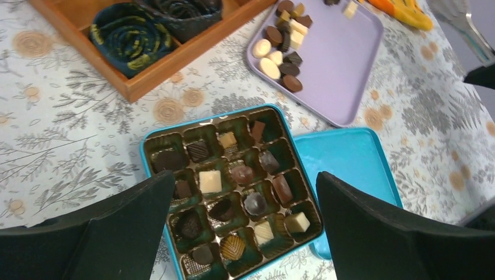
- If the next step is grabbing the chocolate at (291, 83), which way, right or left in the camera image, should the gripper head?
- right
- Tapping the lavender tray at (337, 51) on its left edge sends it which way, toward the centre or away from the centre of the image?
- away from the centre
